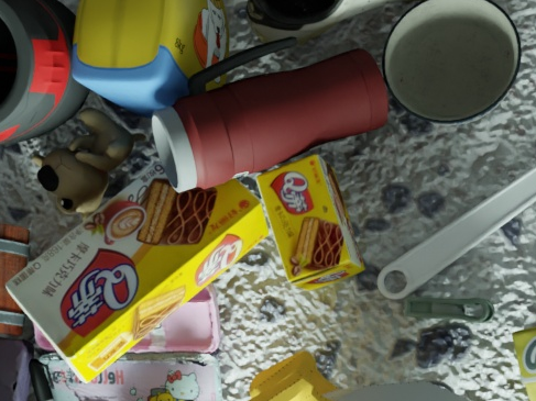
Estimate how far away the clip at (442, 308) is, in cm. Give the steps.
Edge pixels: (403, 308), (494, 310)
Actual span across the view ≈ 8.0 cm
Apparent span = √((494 - 403)² + (310 - 308)²) = 91 px
Focal length ≈ 1010 px
Depth = focal length × actual span / apparent span = 1010 × 8.0 / 91 = 88.8 cm
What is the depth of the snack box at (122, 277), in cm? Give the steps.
Edge pixels: (45, 337), (241, 183)
Actual span across the view ≈ 23.5 cm
Apparent span = √((241 - 45)² + (337 - 183)²) = 249 px
Depth = focal length × actual span / apparent span = 1010 × 23.5 / 249 = 95.3 cm
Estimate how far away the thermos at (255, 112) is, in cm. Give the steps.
Edge pixels: (157, 155), (385, 82)
Actual span across the view ≈ 21.4 cm
Apparent span = √((385 - 157)² + (155 - 82)²) = 239 px
Depth = focal length × actual span / apparent span = 1010 × 21.4 / 239 = 90.4 cm
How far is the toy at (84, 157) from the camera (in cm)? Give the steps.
Edge pixels: (113, 119), (57, 207)
Actual span across the view ≈ 10.5 cm
Apparent span = √((113 - 57)² + (207 - 119)²) = 104 px
Depth = focal length × actual span / apparent span = 1010 × 10.5 / 104 = 102.0 cm
